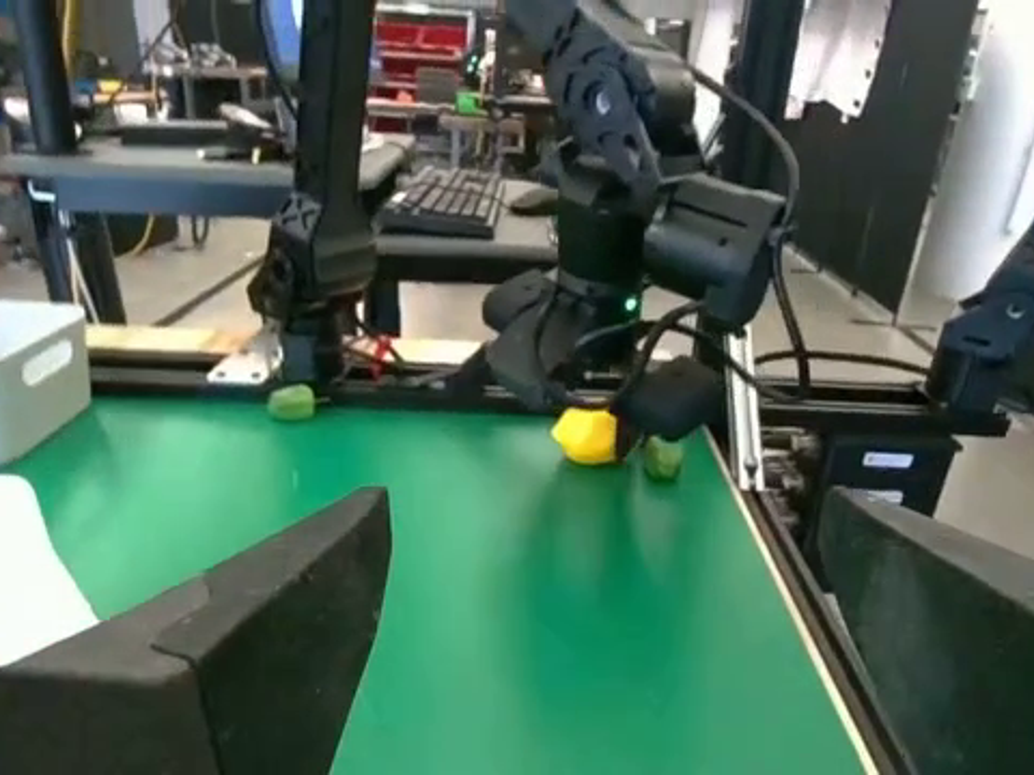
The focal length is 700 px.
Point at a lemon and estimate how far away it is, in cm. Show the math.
Position in the image: (584, 438)
Endpoints: (550, 434), (616, 439)
Apparent span = sqrt((616 - 550)^2 + (439 - 434)^2) = 66 px
Real span ≈ 5.3 cm
Depth = focal length * real span / apparent span = 700 * 5.3 / 66 = 56.2 cm
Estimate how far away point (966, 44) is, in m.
3.448
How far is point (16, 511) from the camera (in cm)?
43.7
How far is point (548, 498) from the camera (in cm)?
50.4
